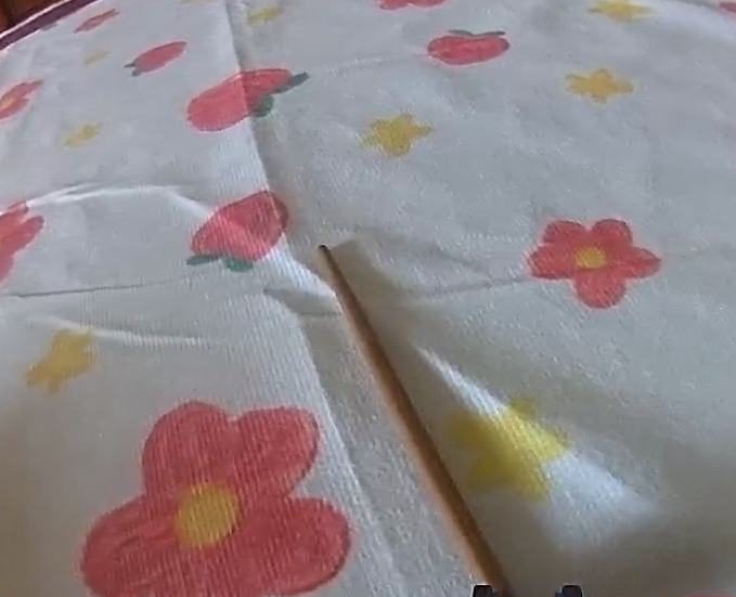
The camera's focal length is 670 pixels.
viewer distance to the brown chopstick near 439,481 (mm)	142
viewer distance to pixel 725,62 (mm)	248
viewer distance to pixel 498,574 (mm)	125
viewer distance to pixel 299,552 (mm)	139
viewer distance to pixel 260,7 (mm)	361
viewer distance to pixel 372,257 (mm)	195
camera-nearest of pixel 272,472 and pixel 583,510	pixel 583,510
estimated 3D distance, the brown chopstick near 439,481 to pixel 372,257 (mm)	75
